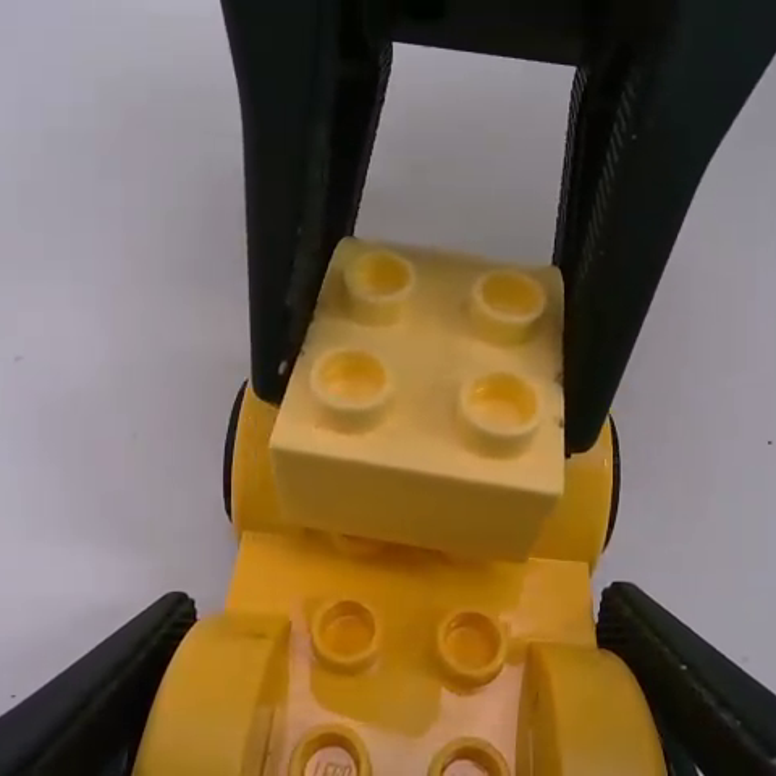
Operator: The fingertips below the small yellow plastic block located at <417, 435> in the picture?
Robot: yes
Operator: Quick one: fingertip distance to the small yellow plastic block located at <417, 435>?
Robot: 3.8 cm
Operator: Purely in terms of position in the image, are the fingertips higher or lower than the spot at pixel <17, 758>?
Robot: higher
